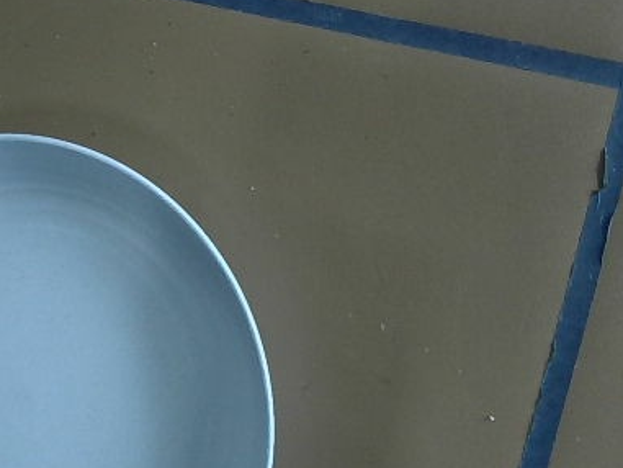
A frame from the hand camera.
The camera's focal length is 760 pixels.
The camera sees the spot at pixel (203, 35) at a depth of 12.5 inches.
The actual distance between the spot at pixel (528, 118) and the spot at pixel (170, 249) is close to 6.0 inches.
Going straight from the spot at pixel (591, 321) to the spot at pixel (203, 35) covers 7.7 inches.
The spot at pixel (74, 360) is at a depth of 12.9 inches.
